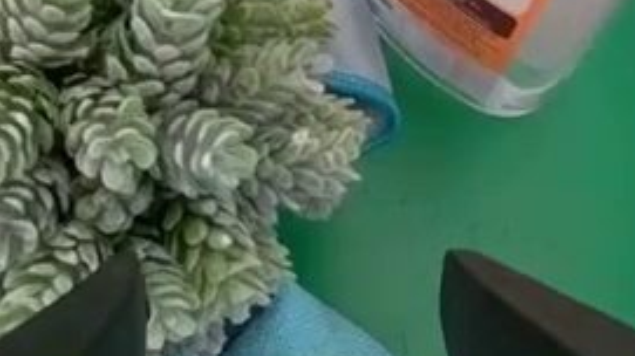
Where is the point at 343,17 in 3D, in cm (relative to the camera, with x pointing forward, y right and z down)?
(28.1, 0.8, -5.9)

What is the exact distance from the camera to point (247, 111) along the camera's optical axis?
0.586 feet

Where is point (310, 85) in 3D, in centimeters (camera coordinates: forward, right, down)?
(18.8, -0.2, -2.3)

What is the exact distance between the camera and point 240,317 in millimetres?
179

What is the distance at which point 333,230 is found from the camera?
28.8 centimetres

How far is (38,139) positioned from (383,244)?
0.518 feet

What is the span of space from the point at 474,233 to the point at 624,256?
0.052m

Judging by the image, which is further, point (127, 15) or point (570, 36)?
point (570, 36)

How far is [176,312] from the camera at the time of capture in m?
0.169

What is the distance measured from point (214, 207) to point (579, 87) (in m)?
0.182

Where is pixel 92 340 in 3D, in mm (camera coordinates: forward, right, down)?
(75, -23, 17)

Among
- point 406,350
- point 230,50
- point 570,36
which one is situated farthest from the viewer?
point 406,350

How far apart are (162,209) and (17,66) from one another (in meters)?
0.046

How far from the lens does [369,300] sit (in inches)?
11.08

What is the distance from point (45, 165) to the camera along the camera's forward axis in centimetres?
15.9

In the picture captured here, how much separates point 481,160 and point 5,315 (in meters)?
0.194

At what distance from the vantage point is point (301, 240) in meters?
0.287

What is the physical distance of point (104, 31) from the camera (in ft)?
0.542

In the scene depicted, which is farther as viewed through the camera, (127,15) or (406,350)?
(406,350)

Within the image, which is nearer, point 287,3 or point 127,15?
point 127,15

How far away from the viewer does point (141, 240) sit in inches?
6.85

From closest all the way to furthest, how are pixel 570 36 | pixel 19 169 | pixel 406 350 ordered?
pixel 19 169, pixel 570 36, pixel 406 350

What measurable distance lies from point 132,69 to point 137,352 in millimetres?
84
